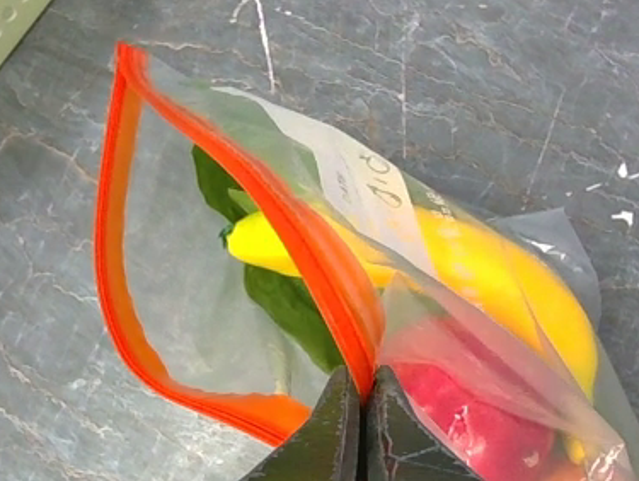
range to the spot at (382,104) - 382 millimeters
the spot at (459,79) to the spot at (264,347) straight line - 184 millimeters
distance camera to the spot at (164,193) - 405 millimeters
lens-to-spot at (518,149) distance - 357 millimeters
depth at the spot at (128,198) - 409 millimeters
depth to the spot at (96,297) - 402 millimeters
